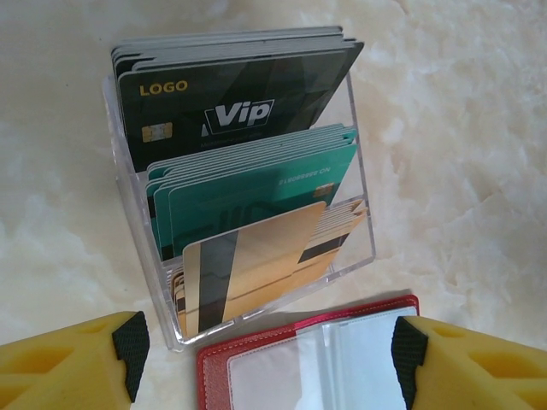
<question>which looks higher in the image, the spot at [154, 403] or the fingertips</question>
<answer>the fingertips</answer>
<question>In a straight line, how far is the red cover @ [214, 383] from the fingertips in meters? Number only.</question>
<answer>0.100</answer>
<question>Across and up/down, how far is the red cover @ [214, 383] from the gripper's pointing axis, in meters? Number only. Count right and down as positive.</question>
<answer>(-0.029, 0.084)</answer>
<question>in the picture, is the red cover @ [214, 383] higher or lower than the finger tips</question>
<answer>lower</answer>
